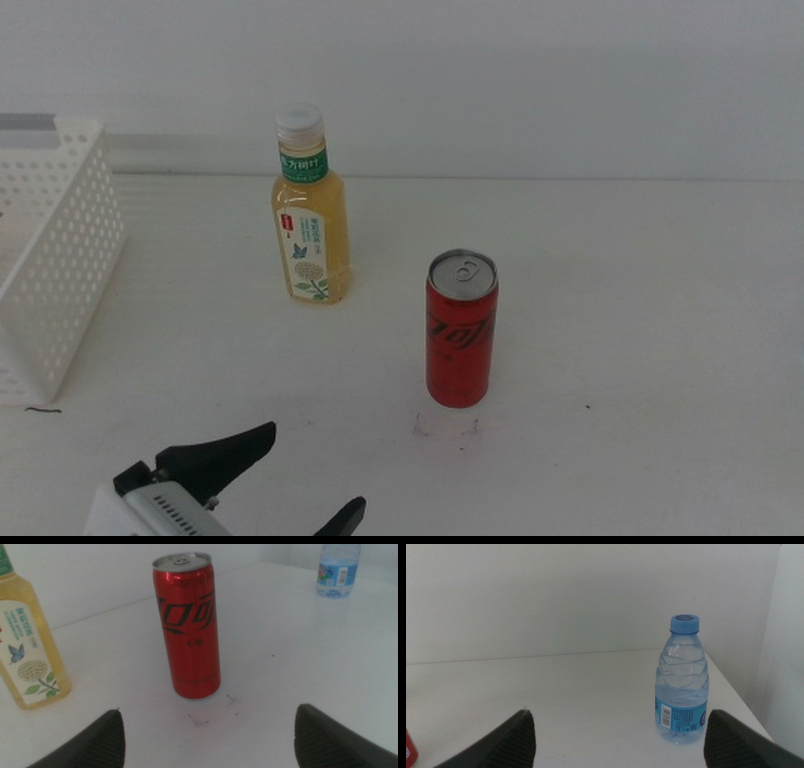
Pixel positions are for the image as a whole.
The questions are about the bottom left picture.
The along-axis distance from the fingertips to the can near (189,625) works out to 5.9 inches.
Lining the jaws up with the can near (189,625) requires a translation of 0.5 inches to the left and 0.3 inches up.
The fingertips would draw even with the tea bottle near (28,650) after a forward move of 7.1 inches.
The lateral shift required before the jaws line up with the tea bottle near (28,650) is 7.2 inches to the left.
